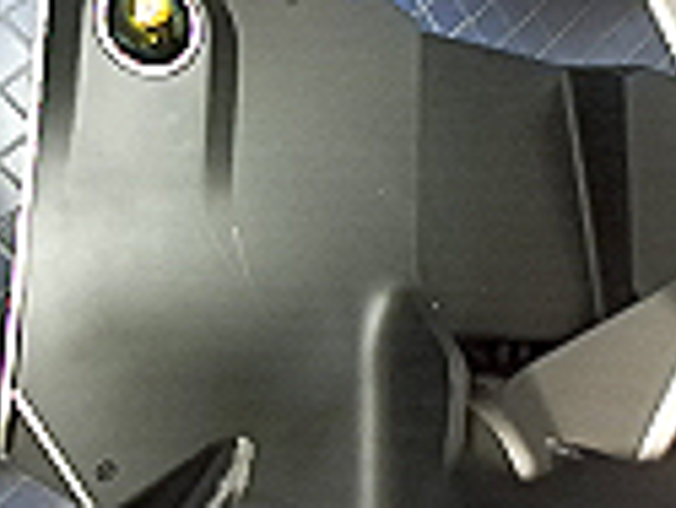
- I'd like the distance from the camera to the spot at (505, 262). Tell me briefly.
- The range from the camera to the spot at (505, 262) is 381 millimetres.
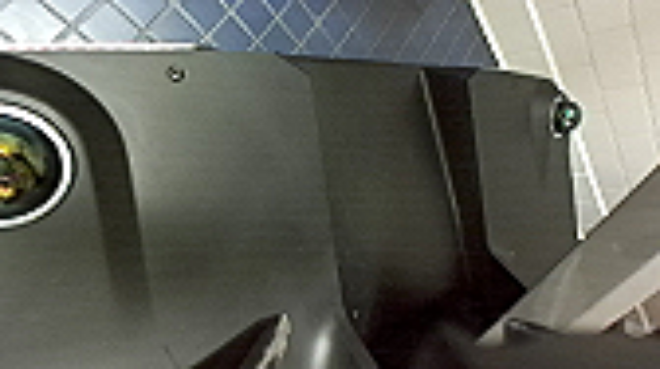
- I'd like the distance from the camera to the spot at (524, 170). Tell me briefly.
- The range from the camera to the spot at (524, 170) is 412 millimetres.
